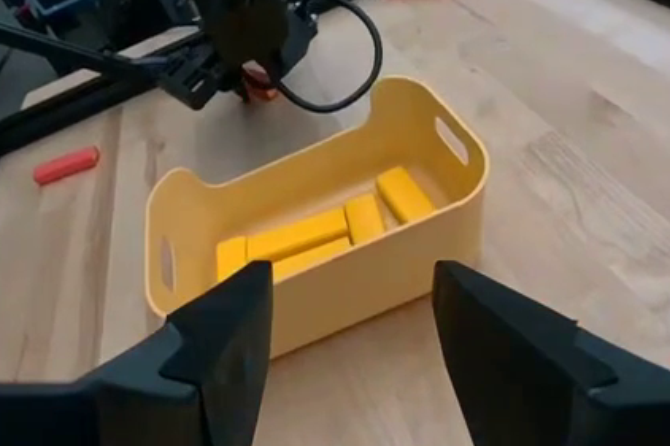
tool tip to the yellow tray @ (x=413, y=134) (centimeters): 27
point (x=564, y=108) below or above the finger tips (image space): above
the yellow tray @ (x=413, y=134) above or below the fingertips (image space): above
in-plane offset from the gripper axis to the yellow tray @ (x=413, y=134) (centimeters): 6 to the right, 4 down
